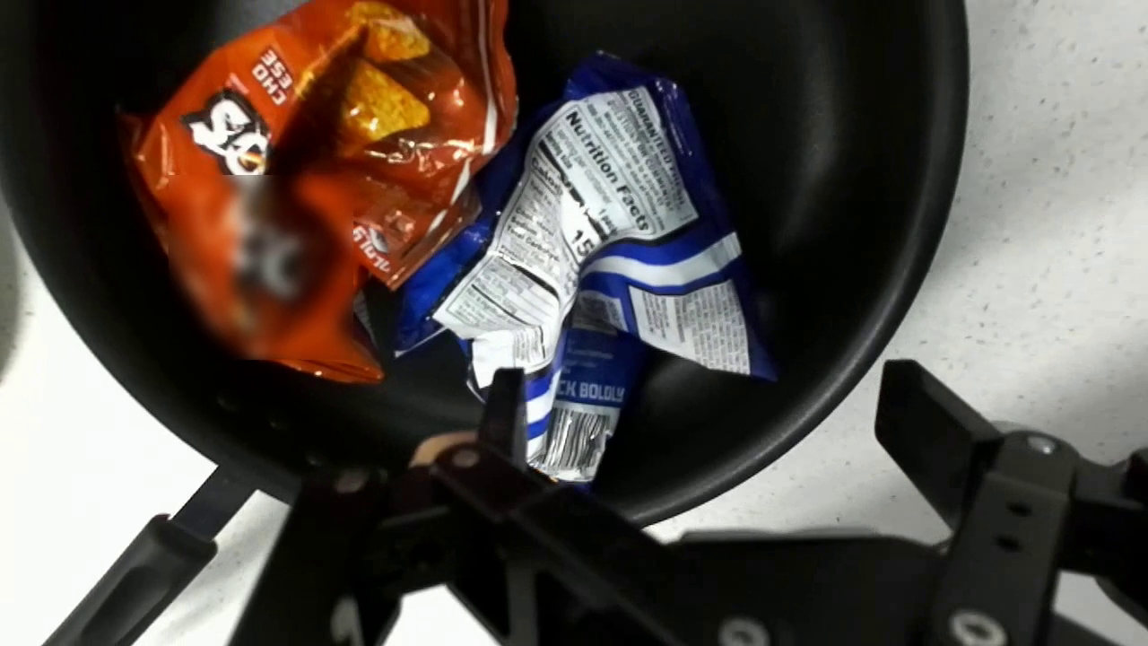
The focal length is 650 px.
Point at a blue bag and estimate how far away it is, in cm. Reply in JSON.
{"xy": [665, 171], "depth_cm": 20.4}
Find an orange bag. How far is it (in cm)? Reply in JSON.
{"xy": [386, 161], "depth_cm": 20.4}
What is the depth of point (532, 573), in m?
0.09
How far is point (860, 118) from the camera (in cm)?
22.7
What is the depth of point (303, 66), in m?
0.19
